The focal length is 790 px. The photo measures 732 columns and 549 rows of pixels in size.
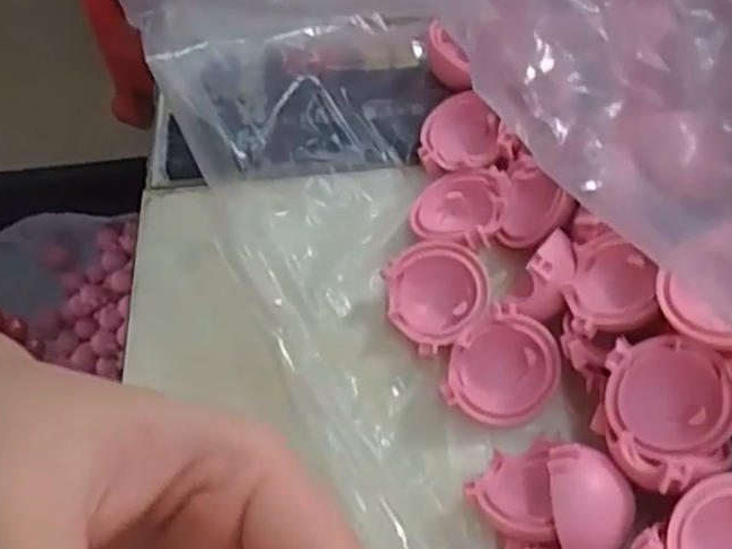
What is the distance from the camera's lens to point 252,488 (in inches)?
6.02

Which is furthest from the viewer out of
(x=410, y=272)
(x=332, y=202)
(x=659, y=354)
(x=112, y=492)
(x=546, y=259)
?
(x=332, y=202)

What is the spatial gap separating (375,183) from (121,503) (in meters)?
0.132

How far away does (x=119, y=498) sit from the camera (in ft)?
0.515

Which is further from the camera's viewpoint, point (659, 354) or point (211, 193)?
point (211, 193)

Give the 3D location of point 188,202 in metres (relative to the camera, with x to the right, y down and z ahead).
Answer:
(-0.056, -0.023, 0.258)

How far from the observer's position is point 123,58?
1.156m

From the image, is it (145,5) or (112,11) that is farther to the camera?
(112,11)

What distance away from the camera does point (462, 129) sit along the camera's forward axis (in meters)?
0.252

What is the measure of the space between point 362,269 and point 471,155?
0.050 metres

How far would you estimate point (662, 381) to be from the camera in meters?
0.183

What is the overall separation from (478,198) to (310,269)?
55mm

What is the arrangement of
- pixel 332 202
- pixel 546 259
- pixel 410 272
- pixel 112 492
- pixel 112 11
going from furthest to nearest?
pixel 112 11
pixel 332 202
pixel 410 272
pixel 546 259
pixel 112 492

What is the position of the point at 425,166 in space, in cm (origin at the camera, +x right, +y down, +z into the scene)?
(1.9, -3.4, 24.9)

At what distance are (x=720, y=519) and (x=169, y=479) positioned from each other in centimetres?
11.8

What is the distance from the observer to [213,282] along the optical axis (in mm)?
242

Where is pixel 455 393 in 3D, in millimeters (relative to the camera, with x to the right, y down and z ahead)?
(24, 32, 207)

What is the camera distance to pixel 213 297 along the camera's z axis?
240 millimetres

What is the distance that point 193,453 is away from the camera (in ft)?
0.527

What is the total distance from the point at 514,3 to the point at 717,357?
126mm

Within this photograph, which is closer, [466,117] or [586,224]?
[586,224]

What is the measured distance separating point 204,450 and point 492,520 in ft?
0.237

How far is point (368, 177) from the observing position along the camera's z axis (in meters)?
0.255
